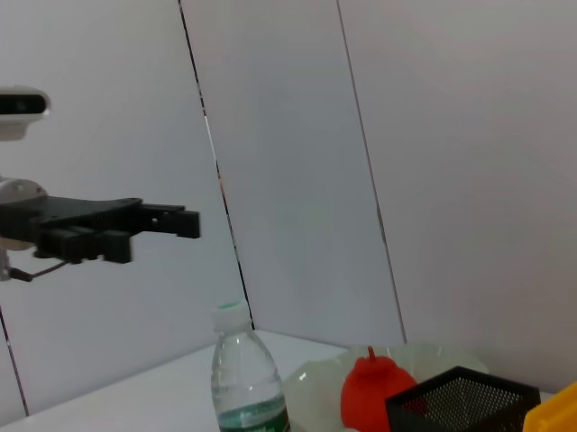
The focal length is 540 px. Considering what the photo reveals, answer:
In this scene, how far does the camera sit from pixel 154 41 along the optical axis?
38.02 inches

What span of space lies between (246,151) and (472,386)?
2.027 feet

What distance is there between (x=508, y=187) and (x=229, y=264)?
606 mm

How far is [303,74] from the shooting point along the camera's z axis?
0.756 meters

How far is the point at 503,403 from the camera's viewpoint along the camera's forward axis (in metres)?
0.372

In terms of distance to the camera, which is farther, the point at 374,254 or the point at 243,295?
the point at 243,295

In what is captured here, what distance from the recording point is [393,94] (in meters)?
0.633

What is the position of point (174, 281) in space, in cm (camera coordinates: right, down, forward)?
(-21.4, 11.5, 97.7)

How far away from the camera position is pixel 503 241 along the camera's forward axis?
22.15 inches

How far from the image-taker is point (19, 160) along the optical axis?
2.794 ft

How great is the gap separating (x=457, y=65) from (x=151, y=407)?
0.592 m

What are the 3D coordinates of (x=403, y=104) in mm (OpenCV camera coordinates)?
(124, -128, 624)

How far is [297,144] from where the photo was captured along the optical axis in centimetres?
80.6

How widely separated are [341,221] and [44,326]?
1.634ft

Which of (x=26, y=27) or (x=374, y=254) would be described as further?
(x=26, y=27)

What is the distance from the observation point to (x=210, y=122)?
100.2 cm

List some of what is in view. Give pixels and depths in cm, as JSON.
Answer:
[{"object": "bottle", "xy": [245, 376], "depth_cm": 44.8}]

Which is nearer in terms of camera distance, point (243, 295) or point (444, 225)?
point (444, 225)
